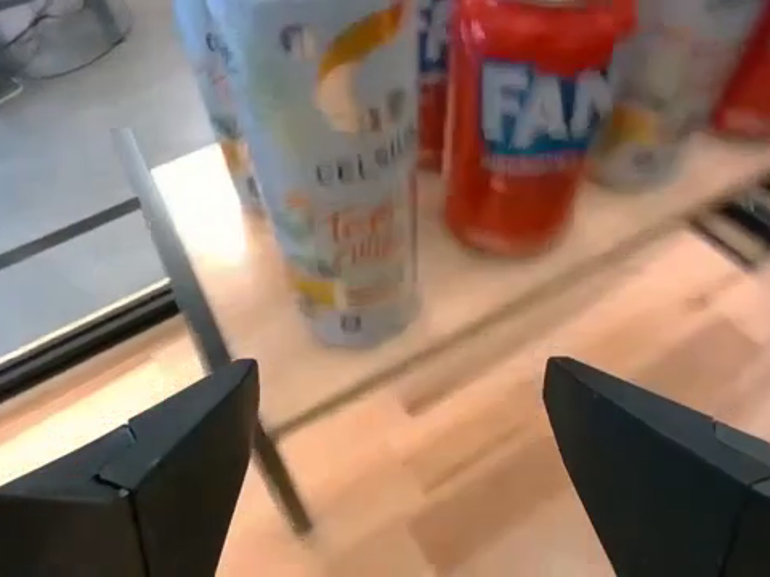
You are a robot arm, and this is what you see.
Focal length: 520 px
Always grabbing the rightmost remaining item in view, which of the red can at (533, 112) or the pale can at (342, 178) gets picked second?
The pale can
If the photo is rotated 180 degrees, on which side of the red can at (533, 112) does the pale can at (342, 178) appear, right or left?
Right
